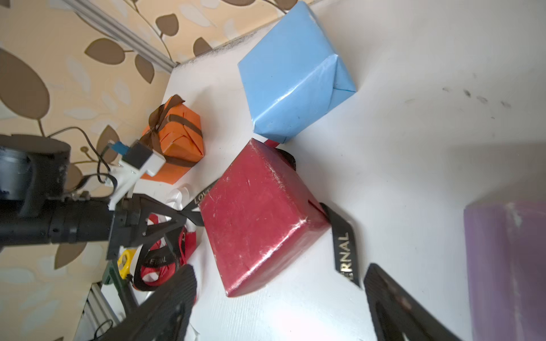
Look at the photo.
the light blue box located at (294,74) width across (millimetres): 126
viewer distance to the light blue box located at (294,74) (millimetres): 242
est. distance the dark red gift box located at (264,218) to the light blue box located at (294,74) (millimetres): 170
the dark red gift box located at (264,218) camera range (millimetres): 213
